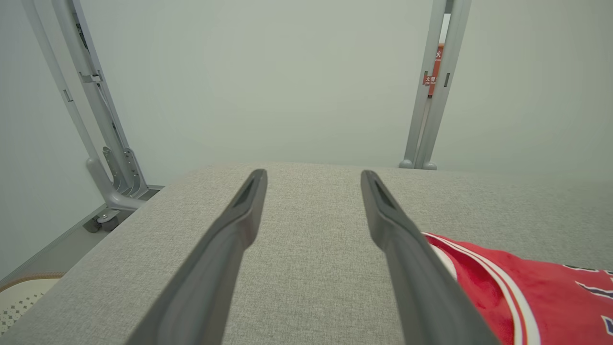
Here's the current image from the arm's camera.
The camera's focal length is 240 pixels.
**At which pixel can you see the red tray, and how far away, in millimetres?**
This image doesn't seem to have a red tray in it.

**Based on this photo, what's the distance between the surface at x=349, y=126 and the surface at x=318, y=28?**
roughly 276mm

